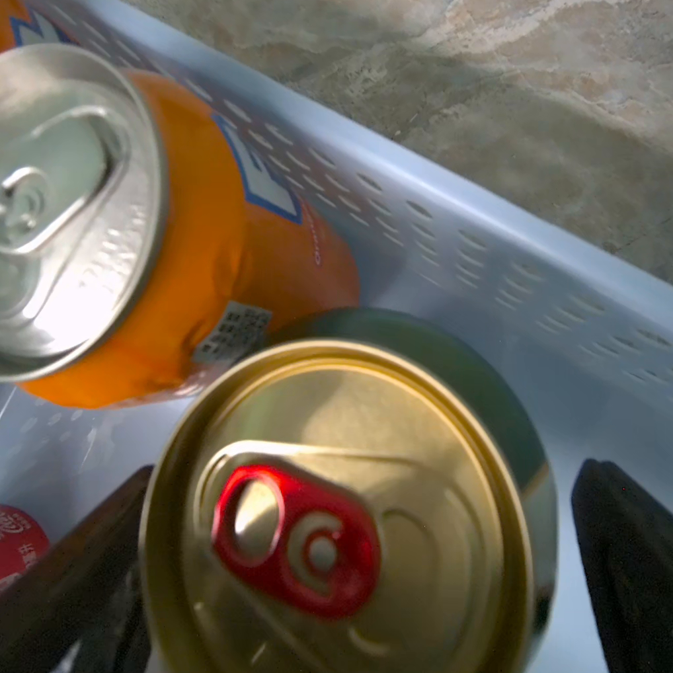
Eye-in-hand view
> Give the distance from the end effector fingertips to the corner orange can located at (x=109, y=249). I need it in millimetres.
76 millimeters away.
